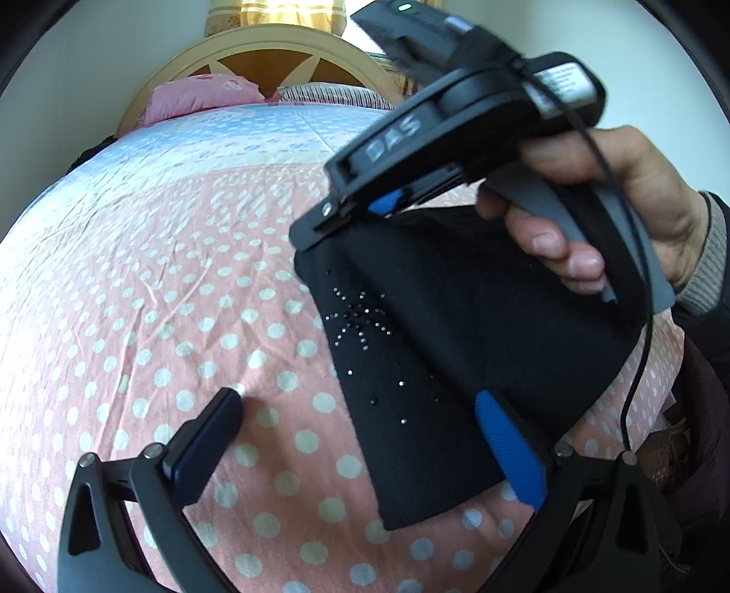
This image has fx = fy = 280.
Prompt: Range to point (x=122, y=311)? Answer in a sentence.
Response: Along the camera's viewing axis, point (x=122, y=311) is 133 mm out.

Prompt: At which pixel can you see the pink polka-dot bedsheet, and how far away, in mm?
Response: (x=150, y=292), 148 mm

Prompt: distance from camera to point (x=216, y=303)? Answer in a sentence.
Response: Point (x=216, y=303) appears at a camera distance of 149 mm.

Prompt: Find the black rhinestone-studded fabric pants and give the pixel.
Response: (x=437, y=347)

